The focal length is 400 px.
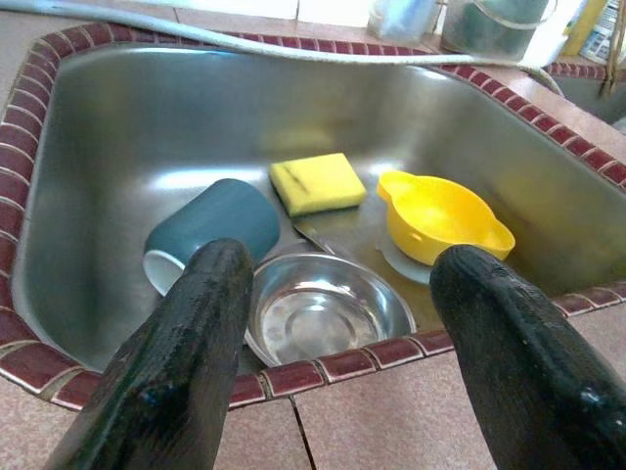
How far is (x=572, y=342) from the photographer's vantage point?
0.063m

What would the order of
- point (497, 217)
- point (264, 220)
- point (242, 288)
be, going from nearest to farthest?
1. point (242, 288)
2. point (264, 220)
3. point (497, 217)

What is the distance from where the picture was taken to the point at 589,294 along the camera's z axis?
185 mm

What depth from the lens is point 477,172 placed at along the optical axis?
1.382 feet

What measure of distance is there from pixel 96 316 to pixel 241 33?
270 millimetres

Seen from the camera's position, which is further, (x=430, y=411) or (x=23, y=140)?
(x=23, y=140)

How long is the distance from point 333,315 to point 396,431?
8.41 inches

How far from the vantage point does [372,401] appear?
0.123 metres

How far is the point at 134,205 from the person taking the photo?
14.11 inches

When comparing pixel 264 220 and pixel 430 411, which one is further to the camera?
pixel 264 220

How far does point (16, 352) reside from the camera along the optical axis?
0.113 meters

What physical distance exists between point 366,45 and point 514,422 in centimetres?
41.6

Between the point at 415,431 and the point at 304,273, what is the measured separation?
22.2 centimetres

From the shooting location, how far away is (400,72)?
0.420 m

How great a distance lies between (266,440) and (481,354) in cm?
6.5

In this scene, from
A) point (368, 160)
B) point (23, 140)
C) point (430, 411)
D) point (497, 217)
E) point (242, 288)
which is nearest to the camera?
point (242, 288)

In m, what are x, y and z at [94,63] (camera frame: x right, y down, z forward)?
(-0.170, -0.129, 0.296)

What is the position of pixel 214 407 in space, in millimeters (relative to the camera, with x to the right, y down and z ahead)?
(-19, 32, 71)

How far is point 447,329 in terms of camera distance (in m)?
0.099

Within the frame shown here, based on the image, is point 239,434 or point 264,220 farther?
point 264,220

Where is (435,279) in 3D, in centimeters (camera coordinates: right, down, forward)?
(3.1, 1.2, 10.4)

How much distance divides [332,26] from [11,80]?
323mm

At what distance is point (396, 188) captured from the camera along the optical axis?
0.403m
